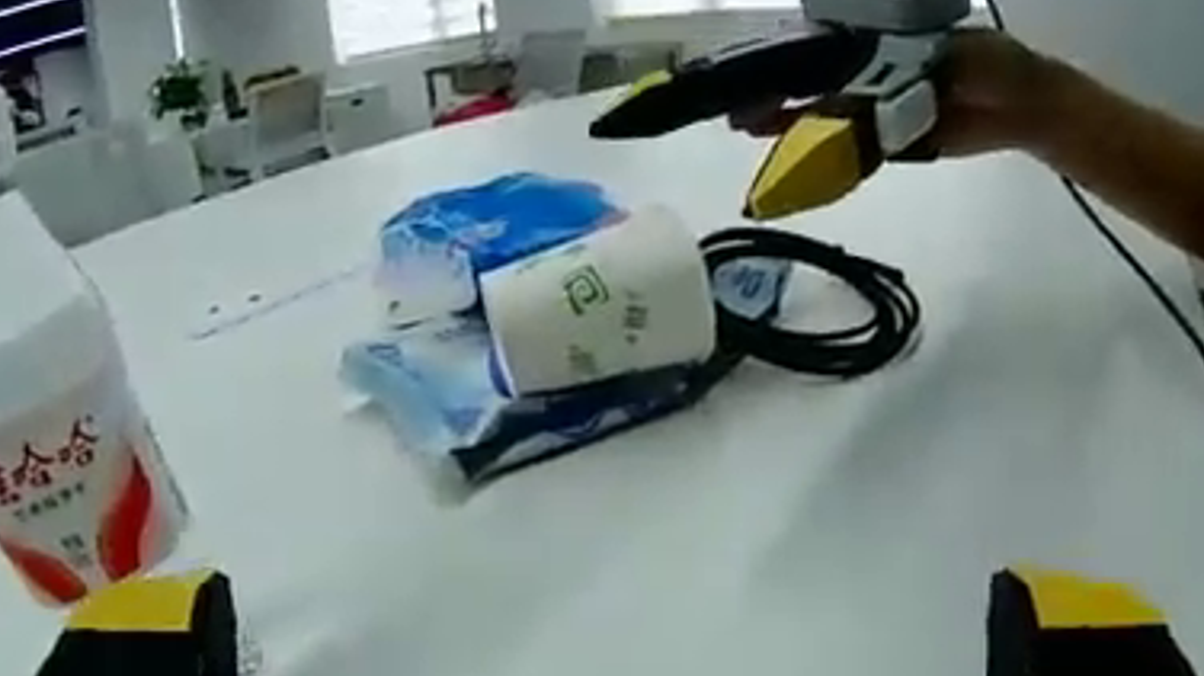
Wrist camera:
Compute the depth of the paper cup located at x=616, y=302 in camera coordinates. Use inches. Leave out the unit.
10.3
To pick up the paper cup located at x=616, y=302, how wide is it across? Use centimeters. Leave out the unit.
5.6
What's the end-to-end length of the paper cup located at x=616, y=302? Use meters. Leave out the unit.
0.088
